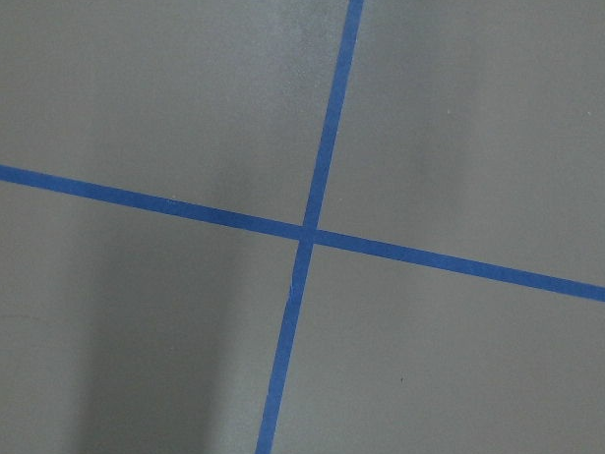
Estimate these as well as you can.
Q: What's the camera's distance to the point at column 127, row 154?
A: 30.4 cm
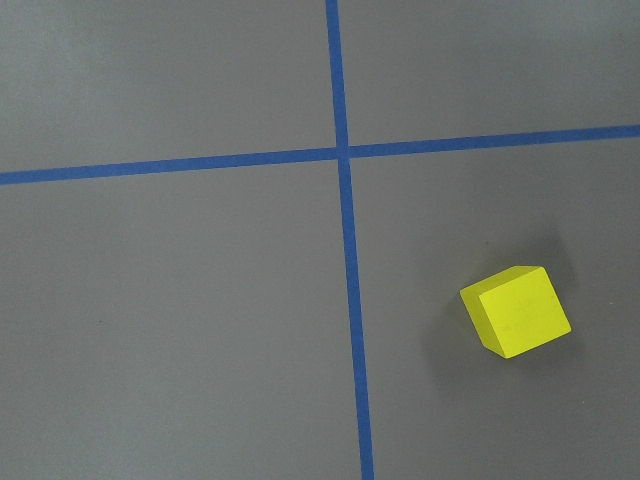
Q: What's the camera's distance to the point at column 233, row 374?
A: 38.4 cm
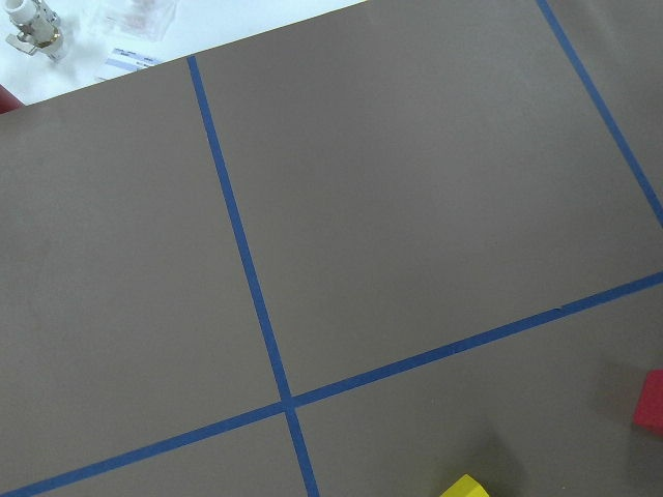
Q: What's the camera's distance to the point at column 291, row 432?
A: 44.3 cm
